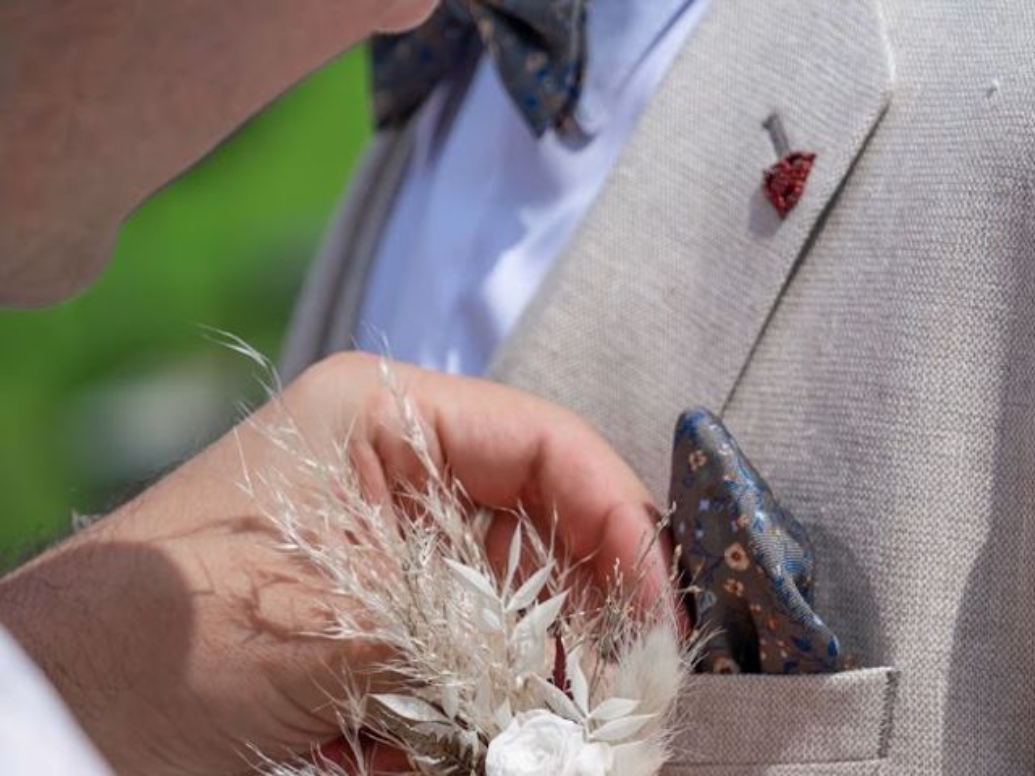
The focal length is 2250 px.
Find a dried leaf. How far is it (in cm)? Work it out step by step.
Position in the image: (411, 708)
Edges: (374, 697), (448, 720)
Span in the image = sqrt((448 - 374)^2 + (720 - 697)^2) = 77 px
Physical span ≈ 2.0 cm
Depth = focal length * physical span / span in the image = 2250 * 2.0 / 77 = 58.4 cm
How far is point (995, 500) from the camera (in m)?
0.586
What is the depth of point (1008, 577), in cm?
58.2
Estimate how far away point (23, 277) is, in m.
0.600
